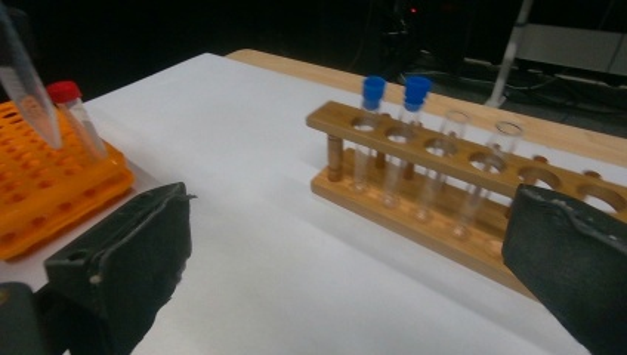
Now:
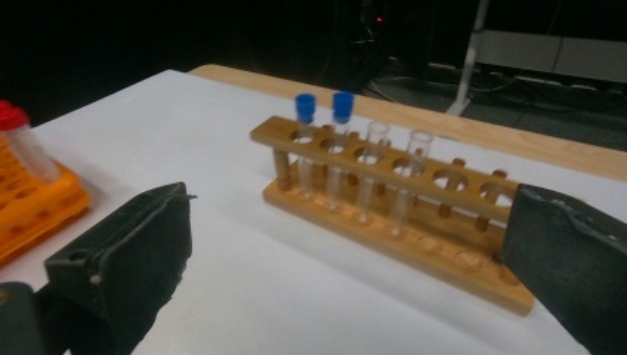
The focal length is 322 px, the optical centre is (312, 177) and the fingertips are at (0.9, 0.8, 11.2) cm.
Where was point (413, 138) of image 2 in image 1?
[498, 130]
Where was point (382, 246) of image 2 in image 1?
[443, 246]
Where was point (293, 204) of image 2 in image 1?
[344, 196]
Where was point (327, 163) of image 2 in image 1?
[385, 154]
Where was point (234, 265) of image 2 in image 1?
[282, 257]
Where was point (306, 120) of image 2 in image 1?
[371, 106]
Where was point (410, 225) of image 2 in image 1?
[477, 226]
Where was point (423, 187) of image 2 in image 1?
[506, 184]
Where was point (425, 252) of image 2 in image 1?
[492, 255]
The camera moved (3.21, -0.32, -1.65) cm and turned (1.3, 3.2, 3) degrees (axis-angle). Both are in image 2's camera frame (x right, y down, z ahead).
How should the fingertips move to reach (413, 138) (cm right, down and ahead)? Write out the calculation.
In image 1: (498, 130)
Lens distortion: small
Without the rotation = (498, 130) rotated by (-1.3, -3.2, -3) degrees = (472, 130)
Disparity in x = 472 - 413 = 59 px
Pixels from centre = 472 - 312 = 160 px
Depth = (focal length × move right - pixels from centre × move ahead) / disparity = (322 × 3.21 - 160 × (-1.65)) / 59 = (1033.62 - (-264)) / 59 = 1297.62 / 59 = 22.0 cm
Right of the camera = (x - centre x) × depth / focal length = (413 - 312) × 22.0 / 322 = 6.9 cm
Down from the camera = (y - centre y) × depth / focal length = (138 - 177) × 22.0 / 322 = -2.7 cm
Offset = (right, down, depth) - fingertips = (6.9, -2.7, 22.0) - (0.9, 0.8, 11.2) = (6.0, -3.5, 10.8) cm
If I closed now, would that point be between the fingertips? no
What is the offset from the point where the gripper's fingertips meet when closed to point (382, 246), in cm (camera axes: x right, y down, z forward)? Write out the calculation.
In image 1: (443, 246)
Lens distortion: small
Without the rotation = (443, 246) rotated by (-1.3, -3.2, -3) degrees = (427, 246)
Disparity in x = 427 - 382 = 45 px
Pixels from centre = 427 - 312 = 115 px
Depth = (focal length × move right - pixels from centre × move ahead) / disparity = (322 × 3.21 - 115 × (-1.65)) / 45 = (1033.62 - (-189.75)) / 45 = 1223.37 / 45 = 27.2 cm
Right of the camera = (x - centre x) × depth / focal length = (382 - 312) × 27.2 / 322 = 5.9 cm
Down from the camera = (y - centre y) × depth / focal length = (246 - 177) × 27.2 / 322 = 5.8 cm
Offset = (right, down, depth) - fingertips = (5.9, 5.8, 27.2) - (0.9, 0.8, 11.2) = (5.0, 5.0, 16.0) cm
If I closed now, would that point be between the fingertips? no
